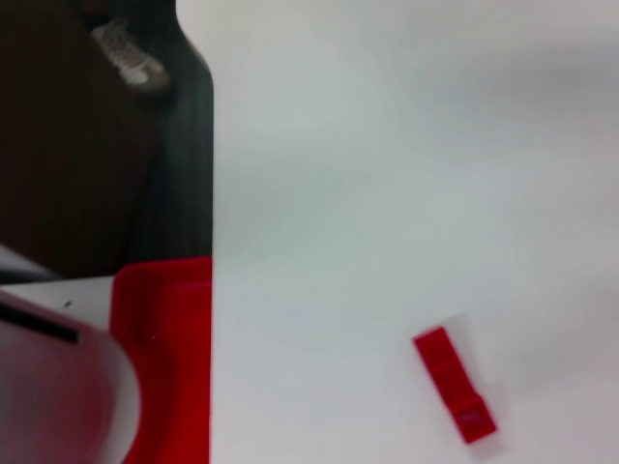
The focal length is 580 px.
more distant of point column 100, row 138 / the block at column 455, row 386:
Point column 100, row 138
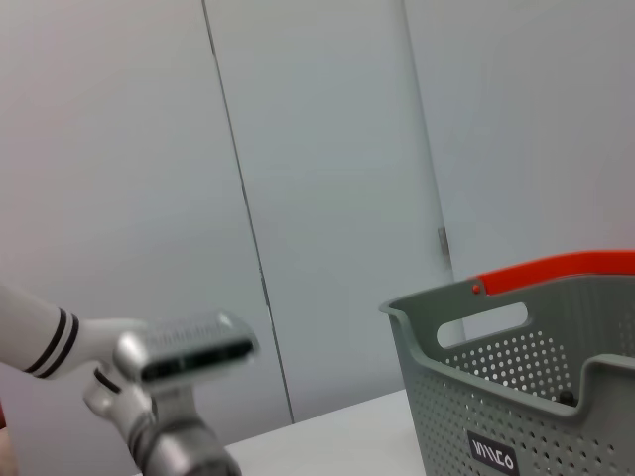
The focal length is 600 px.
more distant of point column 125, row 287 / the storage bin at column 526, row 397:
Point column 125, row 287
